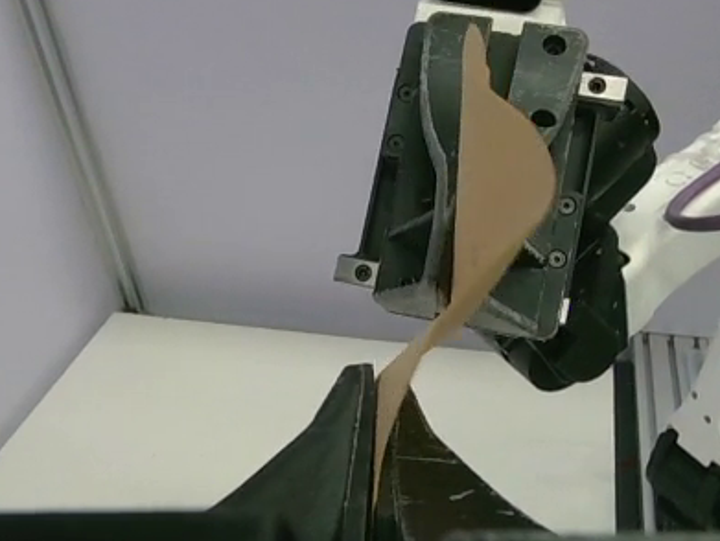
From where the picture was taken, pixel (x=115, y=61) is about 89.3 cm away.
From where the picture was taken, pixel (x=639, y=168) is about 33.3 cm away.
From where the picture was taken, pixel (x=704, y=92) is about 74.2 cm away.
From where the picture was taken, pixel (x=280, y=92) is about 86.2 cm away.
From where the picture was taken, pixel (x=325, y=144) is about 88.6 cm away.
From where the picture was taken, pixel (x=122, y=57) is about 88.8 cm away.
